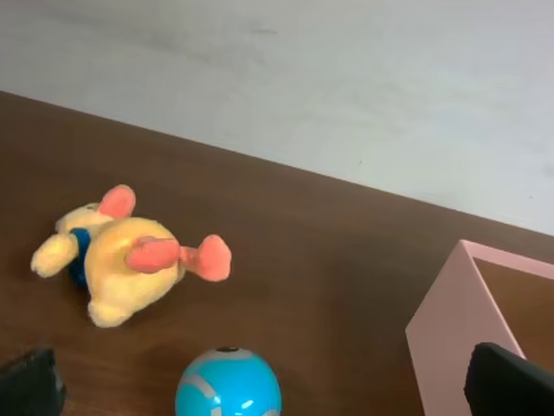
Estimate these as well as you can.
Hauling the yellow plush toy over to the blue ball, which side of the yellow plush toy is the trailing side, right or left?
left
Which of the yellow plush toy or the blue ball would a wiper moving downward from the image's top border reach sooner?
the yellow plush toy
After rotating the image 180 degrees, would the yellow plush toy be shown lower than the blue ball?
yes
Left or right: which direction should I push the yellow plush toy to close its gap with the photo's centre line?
right
